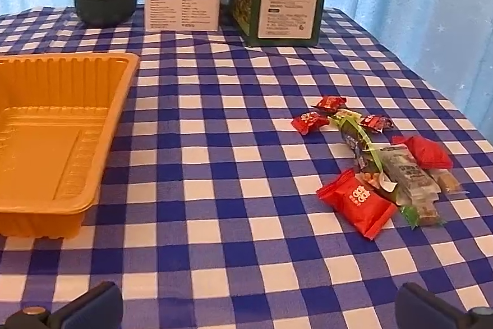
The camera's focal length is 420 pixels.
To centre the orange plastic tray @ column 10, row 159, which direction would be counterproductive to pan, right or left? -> Right
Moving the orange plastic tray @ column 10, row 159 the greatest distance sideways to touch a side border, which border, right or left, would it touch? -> Right
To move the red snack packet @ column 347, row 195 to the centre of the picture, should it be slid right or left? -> Left
